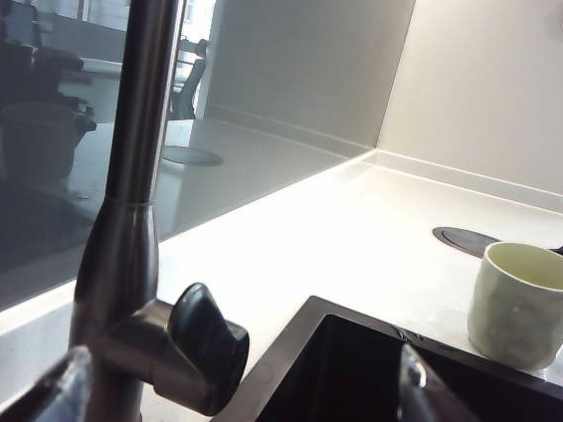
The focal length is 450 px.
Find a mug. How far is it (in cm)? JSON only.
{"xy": [525, 306], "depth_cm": 41.2}
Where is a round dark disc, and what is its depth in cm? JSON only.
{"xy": [467, 239], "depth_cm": 79.5}
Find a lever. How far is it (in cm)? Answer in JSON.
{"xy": [199, 347], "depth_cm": 17.4}
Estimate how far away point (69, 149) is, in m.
0.294
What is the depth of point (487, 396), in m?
0.400
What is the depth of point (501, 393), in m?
0.396
